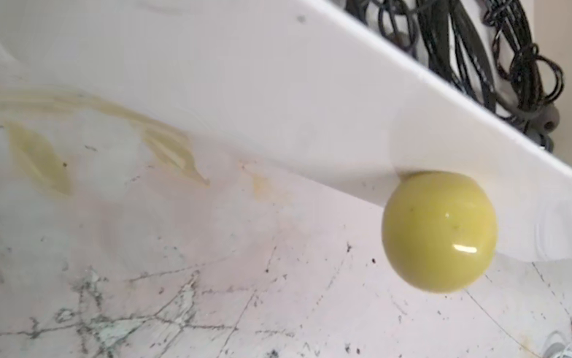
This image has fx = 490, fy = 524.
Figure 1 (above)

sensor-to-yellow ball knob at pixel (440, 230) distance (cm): 10.8
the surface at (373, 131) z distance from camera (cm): 10.2
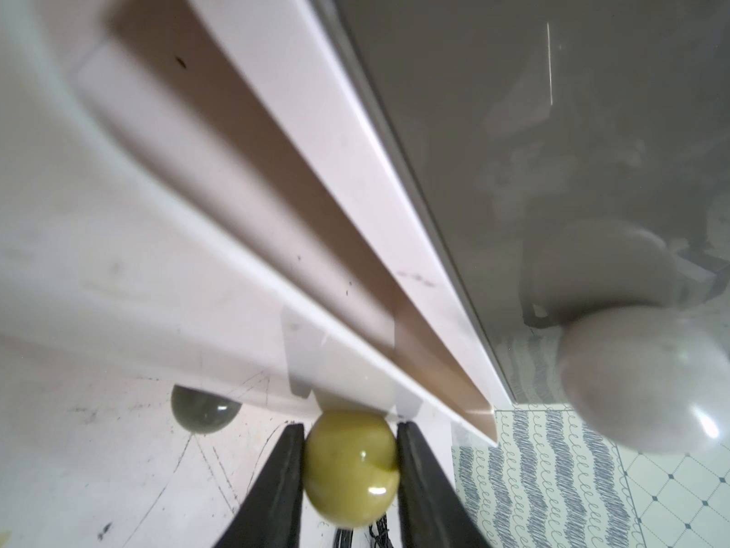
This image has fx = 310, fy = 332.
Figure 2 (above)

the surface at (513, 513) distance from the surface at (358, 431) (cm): 67.5
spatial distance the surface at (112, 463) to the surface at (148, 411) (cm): 2.1
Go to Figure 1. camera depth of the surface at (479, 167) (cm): 10.9
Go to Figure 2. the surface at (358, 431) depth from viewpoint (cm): 8.7
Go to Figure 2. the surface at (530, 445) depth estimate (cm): 60.2
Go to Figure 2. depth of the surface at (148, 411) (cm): 13.8
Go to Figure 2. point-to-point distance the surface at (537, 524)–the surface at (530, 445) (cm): 11.6
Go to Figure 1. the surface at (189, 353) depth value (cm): 18.4
